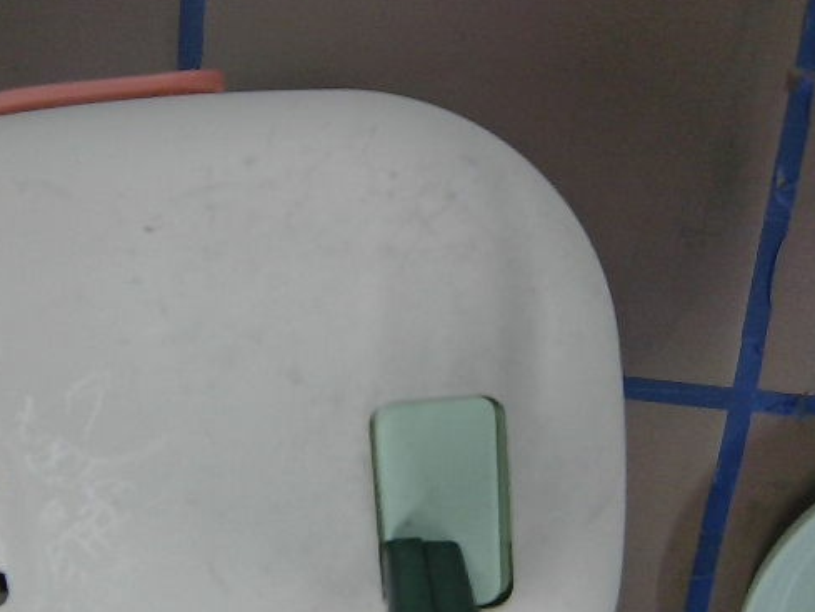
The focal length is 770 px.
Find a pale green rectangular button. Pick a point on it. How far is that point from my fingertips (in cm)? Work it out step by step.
Where the fingertips would meet: pixel (423, 593), depth ≈ 16.0 cm
Pale green rectangular button: pixel (440, 474), depth ≈ 14.8 cm
Forward = object depth - fingertip depth = 14.8 - 16.0 = -1.2 cm
Right of the fingertips ≈ 0.2 cm
Down from the fingertips ≈ -2.7 cm
Total distance = √(forward² + right² + down²) = √((-1.2)² + 0.2² + (-2.7)²) = 3.0 cm
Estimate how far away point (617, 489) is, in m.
0.157
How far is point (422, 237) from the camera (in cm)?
14.2
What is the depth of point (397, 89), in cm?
31.2
